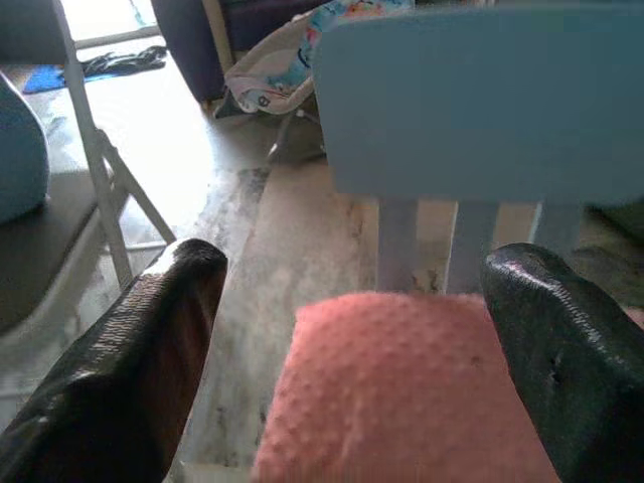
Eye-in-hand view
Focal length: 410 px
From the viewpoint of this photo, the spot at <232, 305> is 93.7cm away.
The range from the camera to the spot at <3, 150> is 52.3cm.
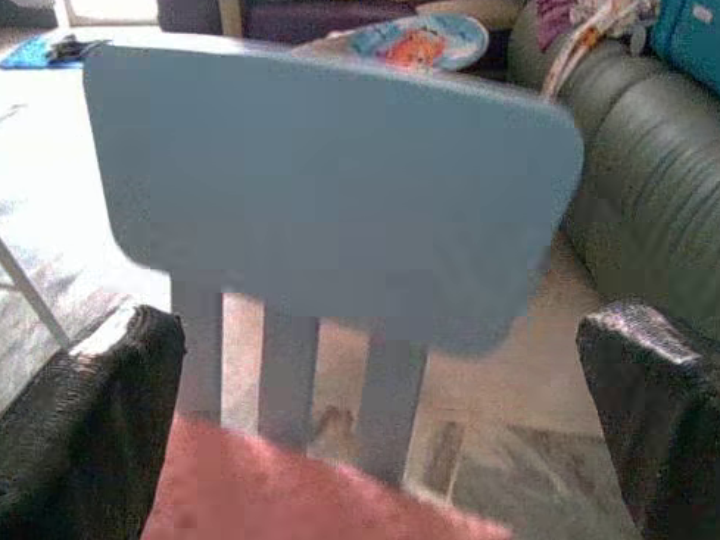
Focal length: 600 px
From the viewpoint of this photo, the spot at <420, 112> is 36.3cm away.
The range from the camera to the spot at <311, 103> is 38.3cm.
